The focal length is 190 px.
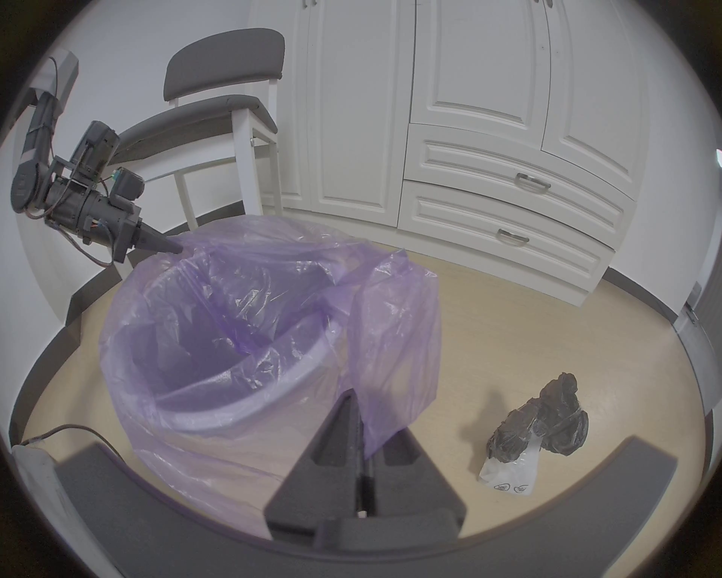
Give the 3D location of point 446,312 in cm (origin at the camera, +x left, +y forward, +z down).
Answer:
(-22.2, 48.5, 5.9)

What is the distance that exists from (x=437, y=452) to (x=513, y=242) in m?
0.632

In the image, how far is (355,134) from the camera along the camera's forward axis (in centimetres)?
56.5

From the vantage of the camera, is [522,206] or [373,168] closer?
[522,206]

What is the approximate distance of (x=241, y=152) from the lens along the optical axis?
0.224 m

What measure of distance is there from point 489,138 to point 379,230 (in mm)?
493

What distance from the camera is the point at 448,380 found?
13.23 inches

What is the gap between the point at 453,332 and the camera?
432mm

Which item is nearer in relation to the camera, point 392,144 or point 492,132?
point 492,132

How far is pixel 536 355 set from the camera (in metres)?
0.368

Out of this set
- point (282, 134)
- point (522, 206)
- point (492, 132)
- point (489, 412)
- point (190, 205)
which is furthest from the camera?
point (282, 134)

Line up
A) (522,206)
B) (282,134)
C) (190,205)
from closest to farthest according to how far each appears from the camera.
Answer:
1. (522,206)
2. (190,205)
3. (282,134)

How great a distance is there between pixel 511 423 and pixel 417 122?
0.737 m

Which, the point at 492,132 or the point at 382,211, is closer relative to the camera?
the point at 492,132

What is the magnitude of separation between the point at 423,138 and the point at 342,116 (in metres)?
0.298

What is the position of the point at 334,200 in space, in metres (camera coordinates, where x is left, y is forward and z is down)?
(0.109, 0.758, -0.365)

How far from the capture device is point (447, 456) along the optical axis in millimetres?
228

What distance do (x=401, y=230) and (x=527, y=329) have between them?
0.532 metres

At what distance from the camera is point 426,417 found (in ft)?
0.921

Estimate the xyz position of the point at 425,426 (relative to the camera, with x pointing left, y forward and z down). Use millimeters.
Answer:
(-103, 269, 222)

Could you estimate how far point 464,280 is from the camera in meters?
0.606

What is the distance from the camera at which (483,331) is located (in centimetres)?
43.2

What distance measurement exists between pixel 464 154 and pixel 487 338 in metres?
0.515
